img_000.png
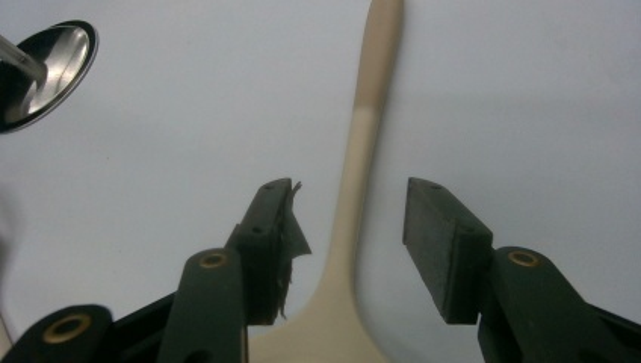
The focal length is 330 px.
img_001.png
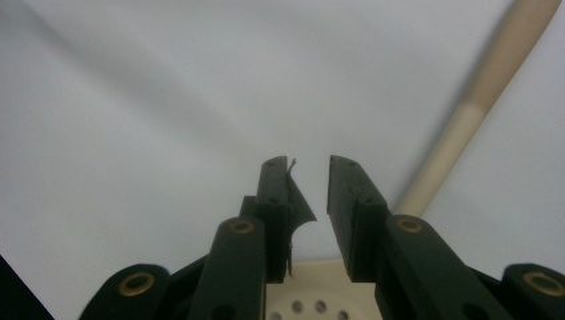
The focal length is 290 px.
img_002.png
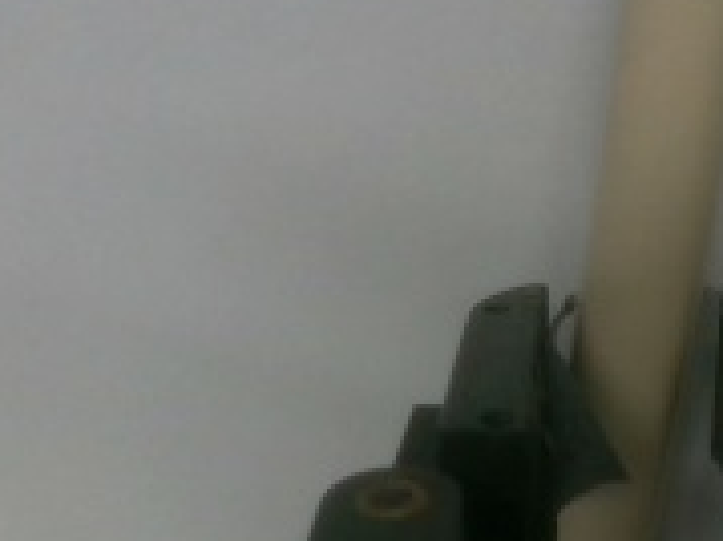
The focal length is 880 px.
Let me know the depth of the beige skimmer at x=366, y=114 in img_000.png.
19.5 cm
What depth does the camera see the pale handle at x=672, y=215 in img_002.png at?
9.3 cm
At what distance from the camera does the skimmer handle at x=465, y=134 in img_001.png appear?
17.0 cm
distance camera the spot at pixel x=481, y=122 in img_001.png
17.3 cm
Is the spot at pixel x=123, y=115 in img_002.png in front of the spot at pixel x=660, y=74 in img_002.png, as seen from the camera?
no
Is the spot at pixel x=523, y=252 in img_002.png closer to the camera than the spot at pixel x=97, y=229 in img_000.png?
yes
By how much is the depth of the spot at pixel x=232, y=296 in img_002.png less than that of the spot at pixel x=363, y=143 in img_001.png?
4.5 cm
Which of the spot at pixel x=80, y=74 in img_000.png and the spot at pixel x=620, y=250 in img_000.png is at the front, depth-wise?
the spot at pixel x=620, y=250 in img_000.png
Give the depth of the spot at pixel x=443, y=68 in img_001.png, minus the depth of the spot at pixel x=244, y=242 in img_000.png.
11.4 cm
